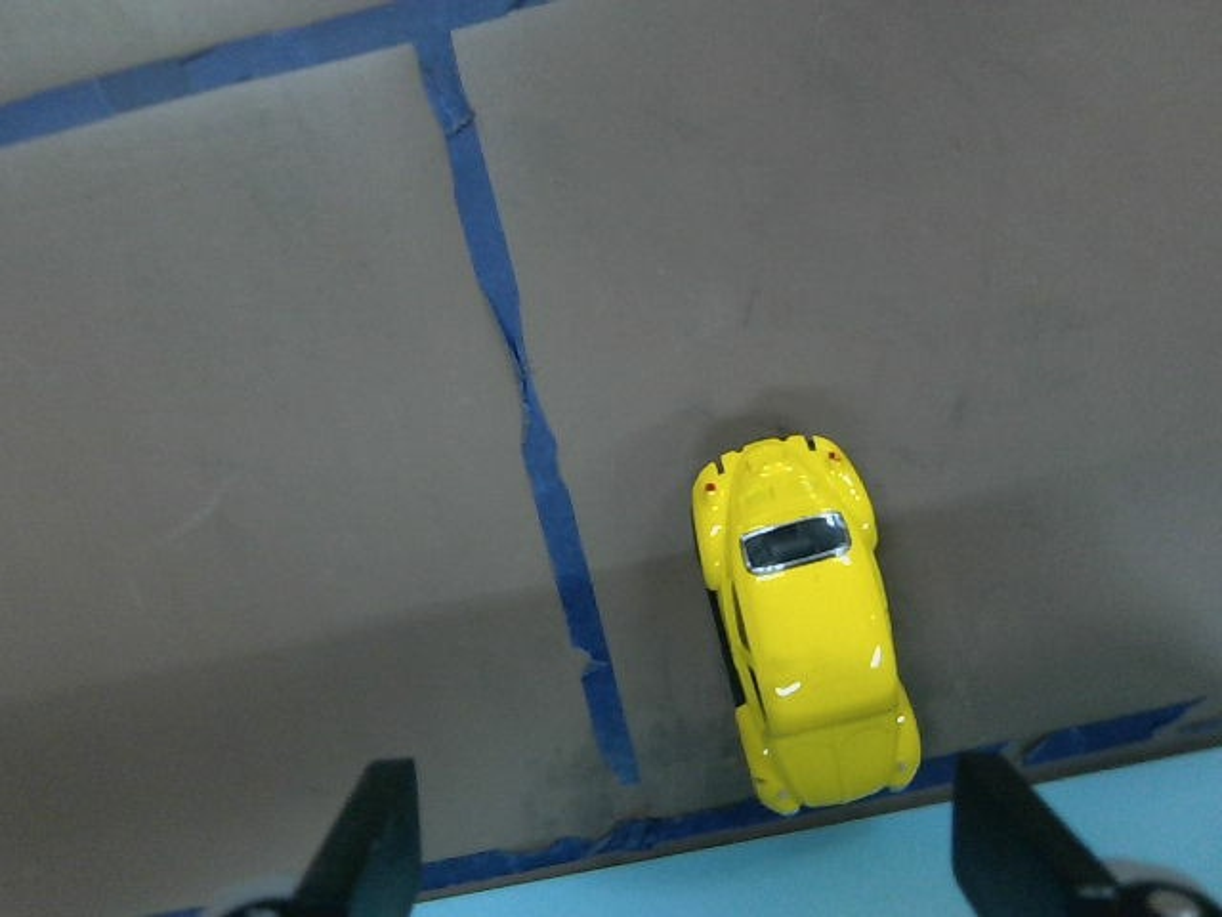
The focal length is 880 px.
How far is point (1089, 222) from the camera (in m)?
0.231
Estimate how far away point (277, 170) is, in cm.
22.9
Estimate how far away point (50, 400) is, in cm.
24.2
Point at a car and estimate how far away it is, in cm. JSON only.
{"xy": [783, 514], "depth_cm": 22.2}
